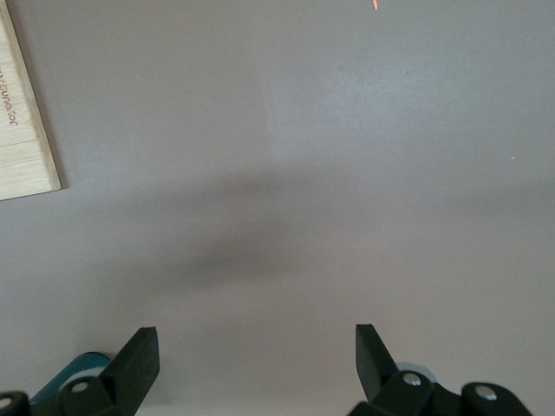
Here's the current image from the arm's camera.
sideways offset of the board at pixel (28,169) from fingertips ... 30cm left
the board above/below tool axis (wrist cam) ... 8cm up
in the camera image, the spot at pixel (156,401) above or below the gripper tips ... below
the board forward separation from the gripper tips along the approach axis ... 26cm
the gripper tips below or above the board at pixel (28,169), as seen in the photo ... below
